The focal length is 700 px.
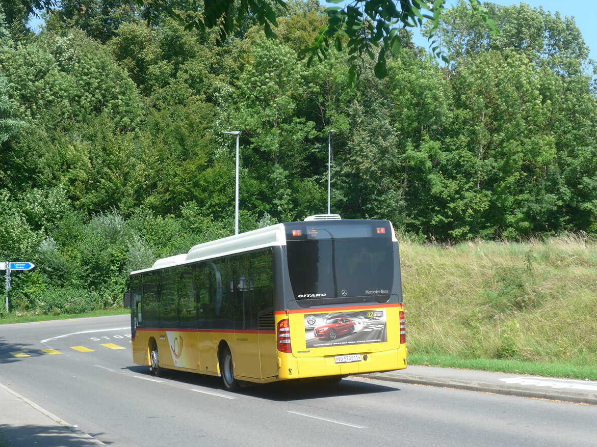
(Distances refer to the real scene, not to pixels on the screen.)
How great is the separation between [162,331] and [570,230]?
42.7 metres

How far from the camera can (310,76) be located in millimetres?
57373

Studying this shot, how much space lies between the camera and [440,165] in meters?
55.0

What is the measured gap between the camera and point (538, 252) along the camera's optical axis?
24120mm

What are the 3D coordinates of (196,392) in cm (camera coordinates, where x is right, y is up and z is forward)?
(-216, -358, 1490)

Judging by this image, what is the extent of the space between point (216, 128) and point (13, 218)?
2012 cm

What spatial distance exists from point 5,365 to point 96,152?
3524 centimetres

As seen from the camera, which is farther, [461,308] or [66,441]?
[461,308]

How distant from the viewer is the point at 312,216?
13.7 m

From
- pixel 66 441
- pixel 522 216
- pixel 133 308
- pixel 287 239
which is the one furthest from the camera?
pixel 522 216

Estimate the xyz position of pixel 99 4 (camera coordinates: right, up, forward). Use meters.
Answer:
(-20.12, 22.16, 70.99)

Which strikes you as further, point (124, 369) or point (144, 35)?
point (144, 35)

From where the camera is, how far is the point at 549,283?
20.9 m

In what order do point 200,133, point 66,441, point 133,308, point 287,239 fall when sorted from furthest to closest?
point 200,133 > point 133,308 > point 287,239 > point 66,441

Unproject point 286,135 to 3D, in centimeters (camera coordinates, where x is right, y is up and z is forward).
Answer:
(-96, 721, 5725)

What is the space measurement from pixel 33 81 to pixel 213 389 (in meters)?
50.5

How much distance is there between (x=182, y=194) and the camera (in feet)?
194

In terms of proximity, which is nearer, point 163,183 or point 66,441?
point 66,441

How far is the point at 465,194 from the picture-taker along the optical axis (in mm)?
53031

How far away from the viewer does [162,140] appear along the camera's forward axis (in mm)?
60155

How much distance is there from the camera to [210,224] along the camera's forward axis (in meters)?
55.5

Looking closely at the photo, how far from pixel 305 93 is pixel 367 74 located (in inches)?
277

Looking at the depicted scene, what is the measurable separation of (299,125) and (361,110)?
5879mm
